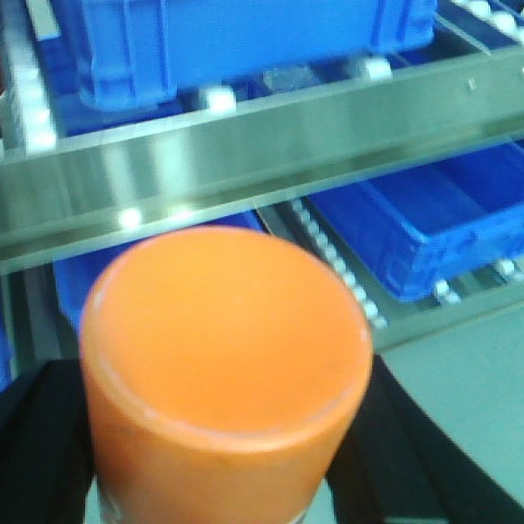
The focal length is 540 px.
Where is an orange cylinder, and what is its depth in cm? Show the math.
Location: (224, 338)
Opposite edges: (83, 374), (370, 374)
Apparent size = 370 − 83 = 287 px
True size ≈ 4.4 cm
Distance = focal length × true size ÷ apparent size = 540 × 4.4 ÷ 287 = 8.3 cm
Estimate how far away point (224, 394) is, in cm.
7.9
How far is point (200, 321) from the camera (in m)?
0.087
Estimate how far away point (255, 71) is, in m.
0.517
